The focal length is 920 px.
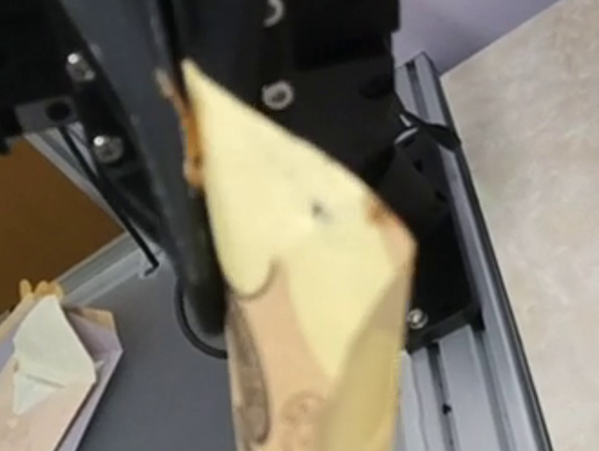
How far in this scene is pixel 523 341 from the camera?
1.612 ft

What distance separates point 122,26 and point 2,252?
62.03 inches

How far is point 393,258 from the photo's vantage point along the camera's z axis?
0.090 metres

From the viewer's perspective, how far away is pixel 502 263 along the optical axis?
0.543 m

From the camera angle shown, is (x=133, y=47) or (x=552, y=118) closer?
(x=133, y=47)

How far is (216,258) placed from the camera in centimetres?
13.7

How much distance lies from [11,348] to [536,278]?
1.736ft

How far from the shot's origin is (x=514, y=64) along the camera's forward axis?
0.673 m

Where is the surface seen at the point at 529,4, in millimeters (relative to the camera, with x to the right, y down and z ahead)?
(189, -181, 735)

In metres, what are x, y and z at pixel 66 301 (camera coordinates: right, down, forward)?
(-0.230, 0.075, 0.895)

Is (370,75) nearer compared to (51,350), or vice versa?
(370,75)

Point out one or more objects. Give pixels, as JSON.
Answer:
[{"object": "sticker sheet", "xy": [308, 379]}]

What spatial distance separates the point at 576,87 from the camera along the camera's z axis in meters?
0.608

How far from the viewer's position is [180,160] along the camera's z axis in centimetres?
14.3

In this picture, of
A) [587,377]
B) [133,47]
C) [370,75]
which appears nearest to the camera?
[133,47]

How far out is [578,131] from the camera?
57.6 centimetres

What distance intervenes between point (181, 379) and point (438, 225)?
0.227 m
